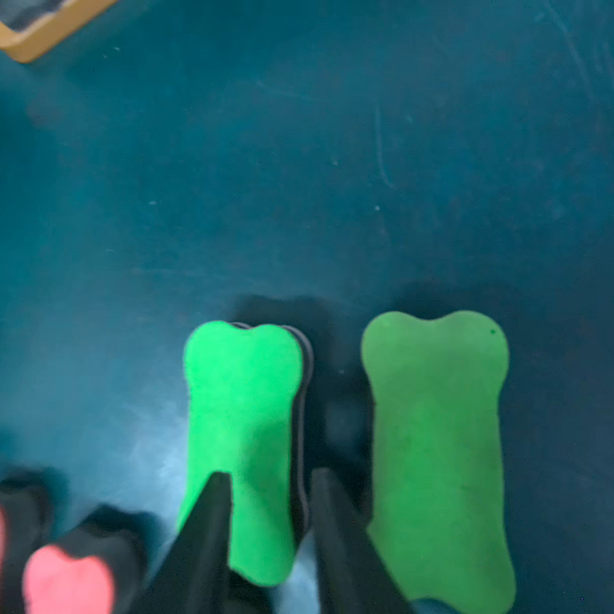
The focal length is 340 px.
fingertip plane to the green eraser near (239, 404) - 1.3 cm
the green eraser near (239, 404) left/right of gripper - left
